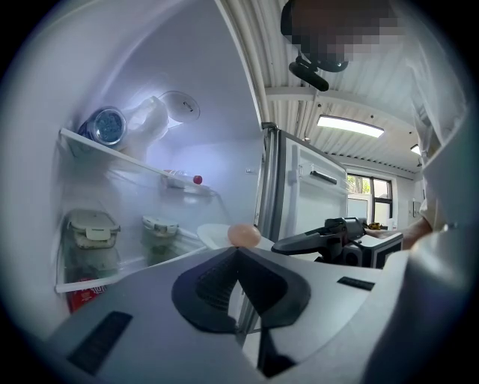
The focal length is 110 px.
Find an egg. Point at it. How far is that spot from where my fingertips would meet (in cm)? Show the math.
Where the fingertips would meet: at (246, 243), depth ≈ 11.0 cm
Egg: at (242, 235), depth ≈ 17.2 cm
Ahead = object depth − fingertip depth = 17.2 − 11.0 = 6.2 cm
Right of the fingertips ≈ -0.3 cm
Down from the fingertips ≈ 1.6 cm
Total distance = √(ahead² + right² + down²) = √(6.2² + (-0.3)² + 1.6²) = 6.4 cm
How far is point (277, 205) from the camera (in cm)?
33.6
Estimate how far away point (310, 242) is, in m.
0.143
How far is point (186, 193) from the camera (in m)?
0.443
